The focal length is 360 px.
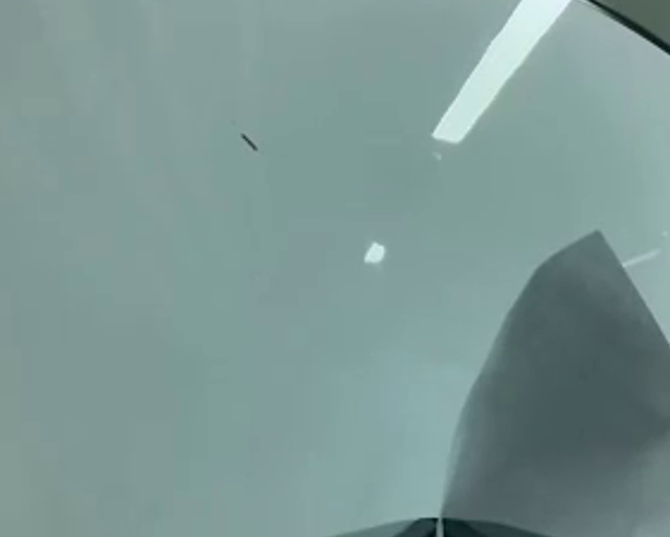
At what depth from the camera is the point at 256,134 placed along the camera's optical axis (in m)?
0.173

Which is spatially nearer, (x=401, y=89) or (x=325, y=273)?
(x=325, y=273)

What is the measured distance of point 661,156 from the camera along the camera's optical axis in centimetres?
22.0

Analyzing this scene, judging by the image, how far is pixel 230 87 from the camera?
0.182 m

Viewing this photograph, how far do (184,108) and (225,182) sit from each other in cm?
4.8

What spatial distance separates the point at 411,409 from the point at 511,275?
3.27 inches

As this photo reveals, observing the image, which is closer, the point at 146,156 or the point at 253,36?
the point at 146,156

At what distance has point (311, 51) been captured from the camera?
196 mm

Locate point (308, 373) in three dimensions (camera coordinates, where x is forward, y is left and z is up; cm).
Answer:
(13.9, 1.1, -4.0)

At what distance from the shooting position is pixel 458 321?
15.2 cm

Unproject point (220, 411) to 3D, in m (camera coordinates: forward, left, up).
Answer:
(0.132, 0.045, -0.052)

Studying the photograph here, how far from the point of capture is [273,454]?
0.418 feet

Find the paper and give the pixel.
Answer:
(597, 428)

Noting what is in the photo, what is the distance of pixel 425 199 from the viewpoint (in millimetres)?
171

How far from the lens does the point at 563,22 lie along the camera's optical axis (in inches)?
10.09

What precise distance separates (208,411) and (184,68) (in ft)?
0.545

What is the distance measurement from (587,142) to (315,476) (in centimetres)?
25.9
